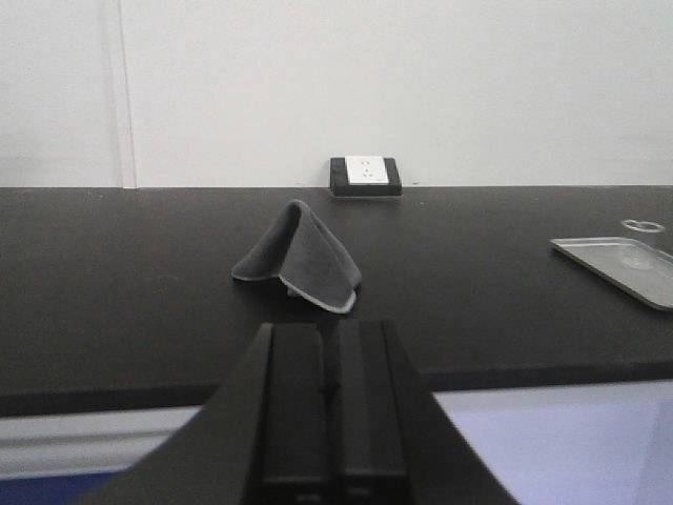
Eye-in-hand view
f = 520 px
What depth would a depth sensor at the camera report for the tray @ [620, 263]?
(a) 13.8 cm (b) 42.1 cm (c) 24.1 cm (d) 73.6 cm
d
whether the black-and-white socket box @ [365, 176] is farther from the viewer than the gray cloth @ [305, 259]
(a) No (b) Yes
b
Assess if the spot at pixel [290, 335] is at a larger distance from the camera than the spot at pixel [656, 72].
(a) Yes (b) No
b
How far back from the lens is the spot at pixel [602, 193]?
(a) 60.0 cm (b) 118.0 cm
b
